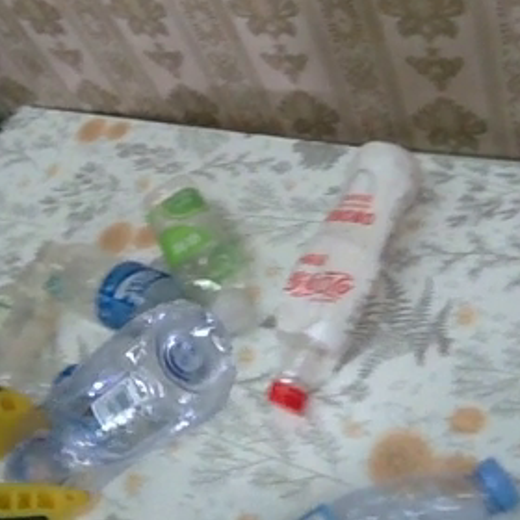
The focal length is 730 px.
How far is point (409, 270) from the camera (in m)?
0.600
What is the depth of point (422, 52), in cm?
59.7
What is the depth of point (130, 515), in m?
0.556
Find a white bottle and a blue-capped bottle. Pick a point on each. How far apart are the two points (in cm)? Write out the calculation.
White bottle: at (331, 279), depth ≈ 56.6 cm
Blue-capped bottle: at (158, 377), depth ≈ 35.2 cm
Difference across the image ≈ 11.3 cm
Depth difference = 56.6 − 35.2 = 21.4 cm
Distance = √(difference across the image² + depth difference²) = √(11.3² + 21.4²) = 24.2 cm
